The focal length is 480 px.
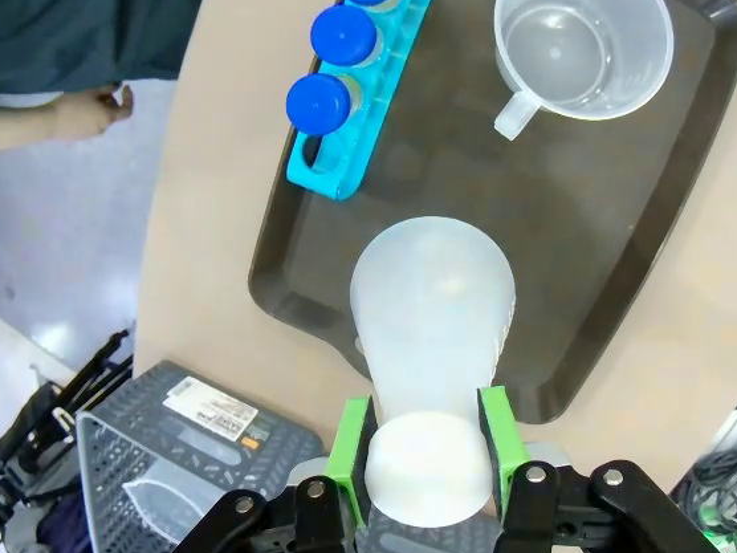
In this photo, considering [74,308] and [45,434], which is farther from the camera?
[74,308]

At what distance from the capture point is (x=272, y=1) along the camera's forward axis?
1.112 ft

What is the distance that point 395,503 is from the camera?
12.9cm

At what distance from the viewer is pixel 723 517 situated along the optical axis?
0.497 metres

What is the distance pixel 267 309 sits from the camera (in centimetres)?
40.1

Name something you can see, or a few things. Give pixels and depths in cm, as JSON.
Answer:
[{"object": "dark rectangular plastic tray", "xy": [621, 297], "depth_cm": 33.3}, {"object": "grey basket", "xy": [210, 444], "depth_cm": 39.6}]

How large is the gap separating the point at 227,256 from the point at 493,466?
1.145 ft

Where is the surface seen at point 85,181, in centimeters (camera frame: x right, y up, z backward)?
(-103.2, 35.2, -152.5)

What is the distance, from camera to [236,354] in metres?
0.460

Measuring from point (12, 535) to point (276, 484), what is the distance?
165.9cm

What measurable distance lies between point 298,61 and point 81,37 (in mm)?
266

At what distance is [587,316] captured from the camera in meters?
0.363

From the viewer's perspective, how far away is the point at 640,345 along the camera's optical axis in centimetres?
36.6

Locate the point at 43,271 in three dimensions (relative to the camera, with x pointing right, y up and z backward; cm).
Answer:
(-139.4, 3.2, -173.5)

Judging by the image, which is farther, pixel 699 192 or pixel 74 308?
pixel 74 308

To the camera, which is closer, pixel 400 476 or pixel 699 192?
pixel 400 476

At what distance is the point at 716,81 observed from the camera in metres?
0.267

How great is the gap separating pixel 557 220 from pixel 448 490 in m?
0.270
